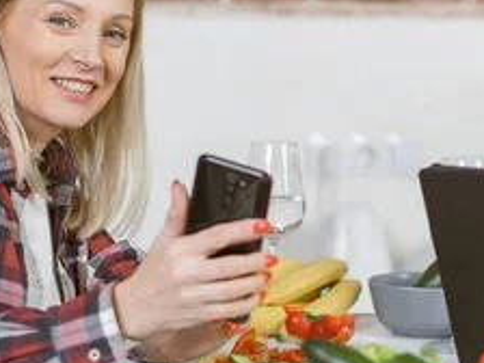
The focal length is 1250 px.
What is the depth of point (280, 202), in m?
1.727
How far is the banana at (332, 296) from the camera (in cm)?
189.6
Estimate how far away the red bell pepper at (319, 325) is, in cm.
157.9
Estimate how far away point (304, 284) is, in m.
1.904
